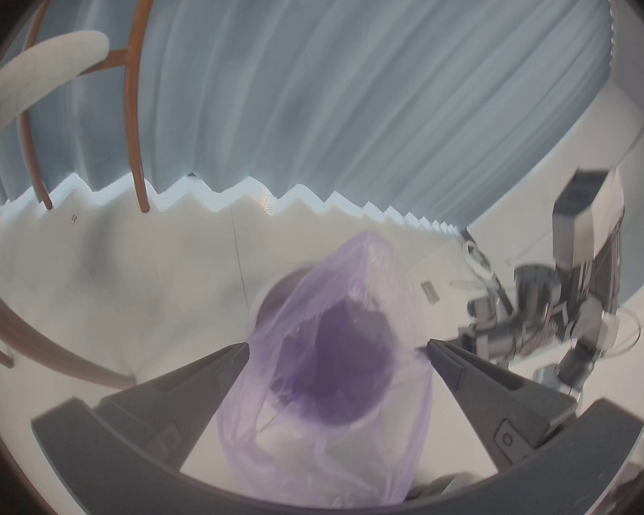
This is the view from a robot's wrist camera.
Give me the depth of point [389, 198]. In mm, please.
about 916 mm
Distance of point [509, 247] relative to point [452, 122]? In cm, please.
about 169.3 cm
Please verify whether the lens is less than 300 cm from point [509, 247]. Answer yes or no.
yes
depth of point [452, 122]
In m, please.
about 0.554 m
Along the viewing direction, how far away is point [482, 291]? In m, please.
about 1.303 m
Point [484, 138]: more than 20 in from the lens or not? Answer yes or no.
yes
